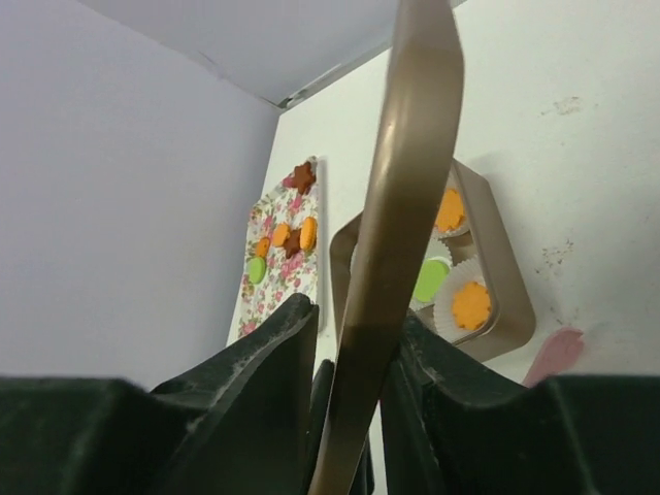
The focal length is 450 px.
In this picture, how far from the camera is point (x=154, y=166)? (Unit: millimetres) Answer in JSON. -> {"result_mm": 800}
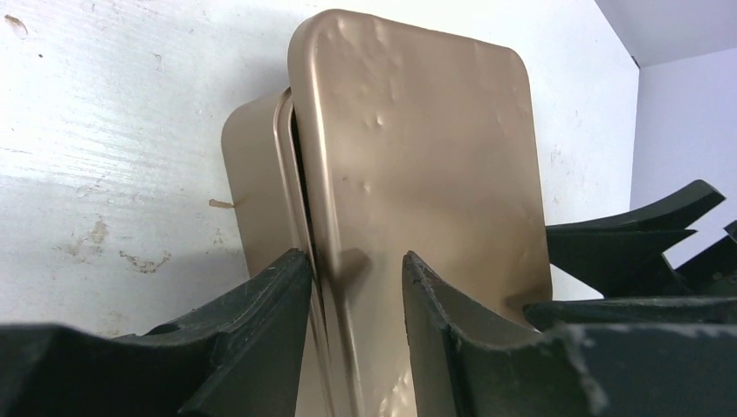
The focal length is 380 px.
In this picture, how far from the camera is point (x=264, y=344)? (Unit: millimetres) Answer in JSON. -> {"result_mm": 83}
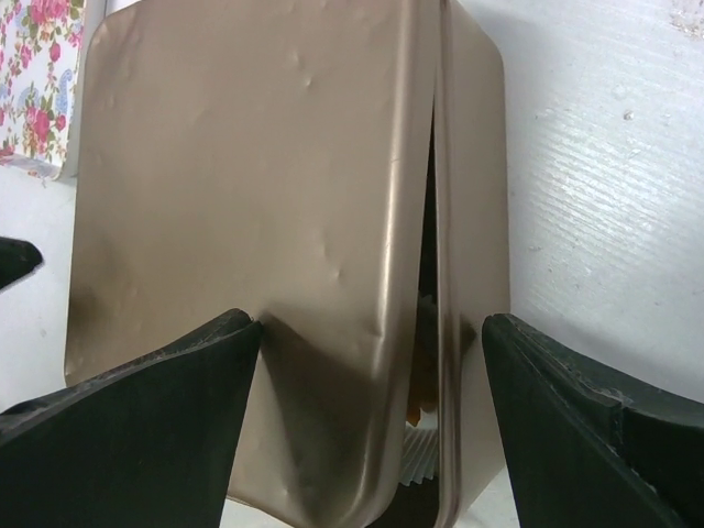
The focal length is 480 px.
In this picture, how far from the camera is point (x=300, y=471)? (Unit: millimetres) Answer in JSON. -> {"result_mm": 136}
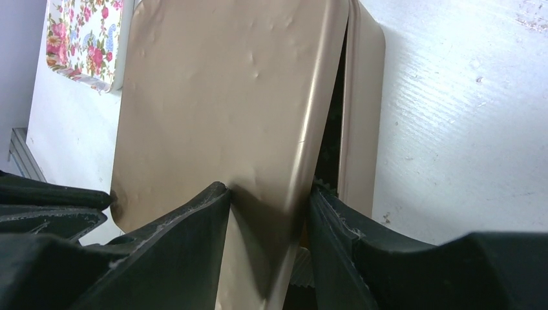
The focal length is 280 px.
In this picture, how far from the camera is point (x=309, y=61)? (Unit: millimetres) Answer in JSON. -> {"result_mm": 122}
